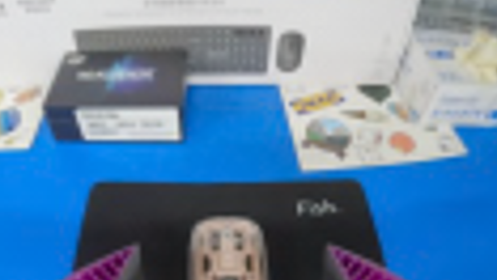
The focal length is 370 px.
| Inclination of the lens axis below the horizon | 47 deg |
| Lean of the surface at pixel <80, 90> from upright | 87 deg |
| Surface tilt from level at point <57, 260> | 0 deg |
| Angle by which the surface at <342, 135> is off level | 0 deg |
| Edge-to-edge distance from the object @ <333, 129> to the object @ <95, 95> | 0.115 metres |
